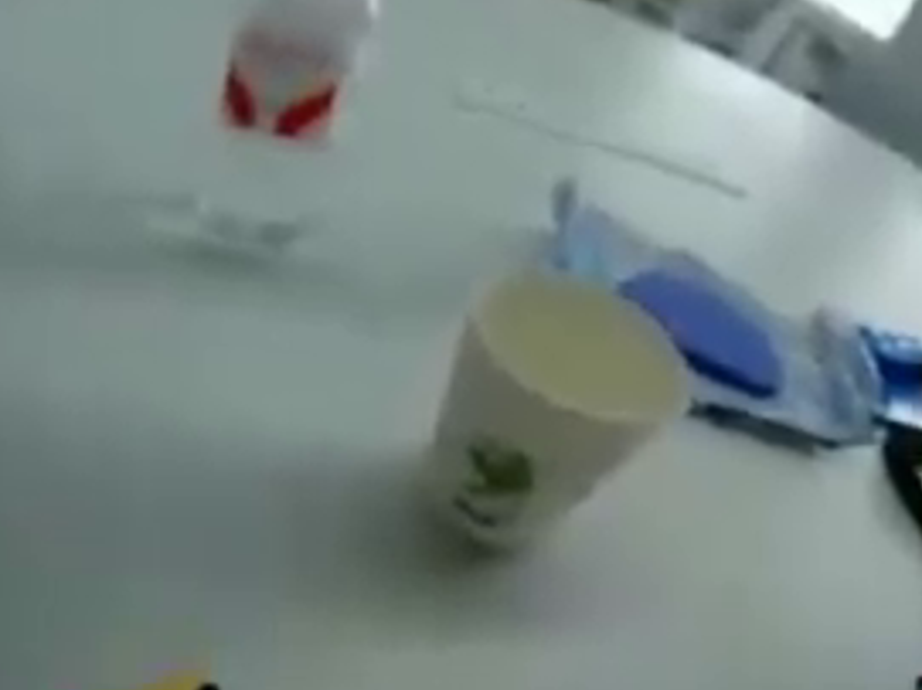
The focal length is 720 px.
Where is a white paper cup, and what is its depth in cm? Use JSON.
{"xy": [495, 474], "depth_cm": 22.2}
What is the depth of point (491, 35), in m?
0.683
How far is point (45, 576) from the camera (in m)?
0.169
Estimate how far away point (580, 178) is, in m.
0.507
